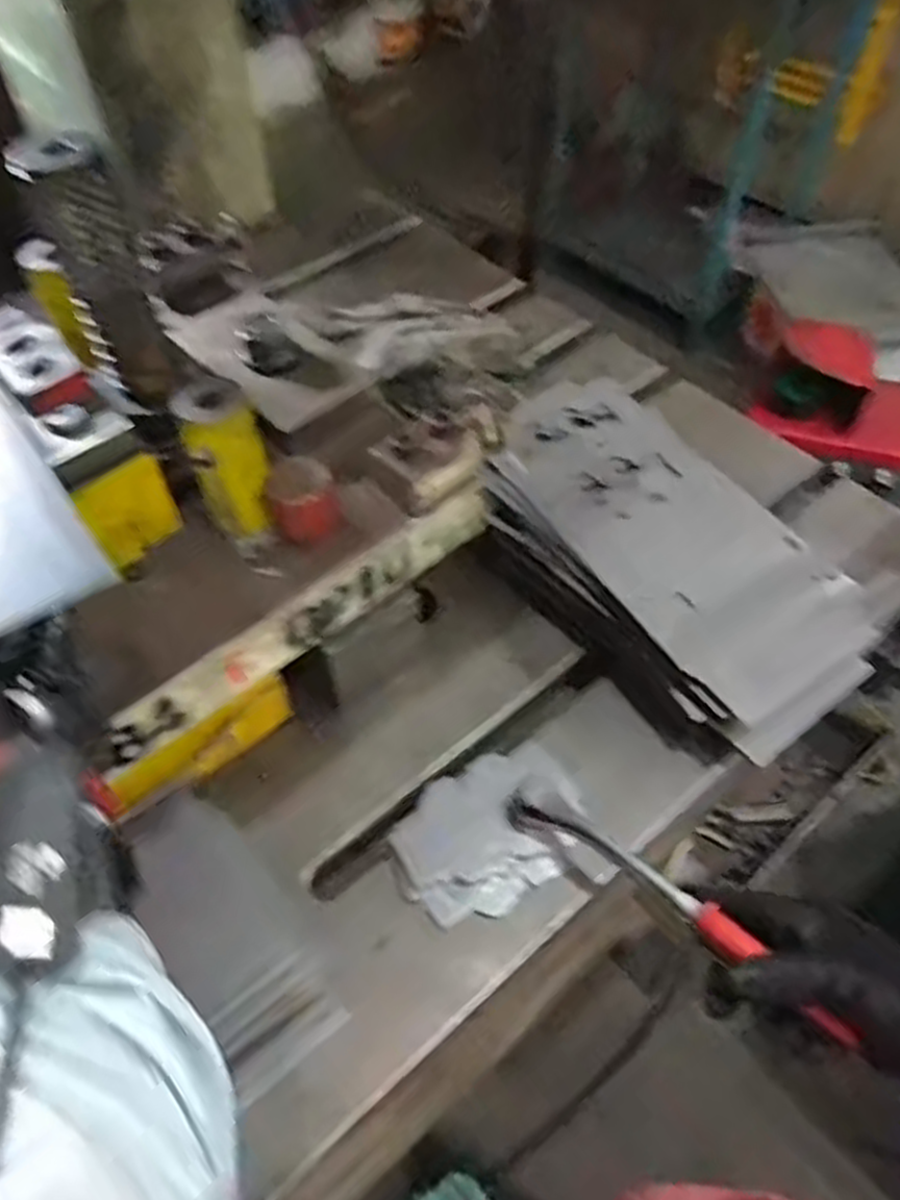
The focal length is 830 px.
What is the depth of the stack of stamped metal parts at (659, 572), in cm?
63.0
